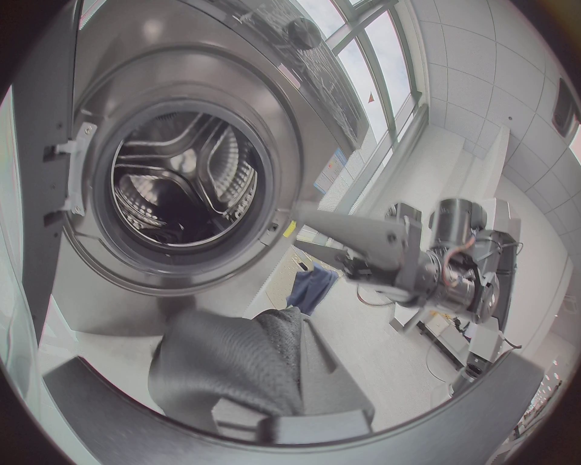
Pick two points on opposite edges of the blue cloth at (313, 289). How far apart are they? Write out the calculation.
True size ≈ 15.1 cm
Edges: (294, 280), (325, 295)
Apparent size = √((325 − 294)² + (295 − 280)²) = 34 px
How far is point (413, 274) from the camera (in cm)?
8.0
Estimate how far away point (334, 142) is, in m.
0.315
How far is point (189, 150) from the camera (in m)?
0.383
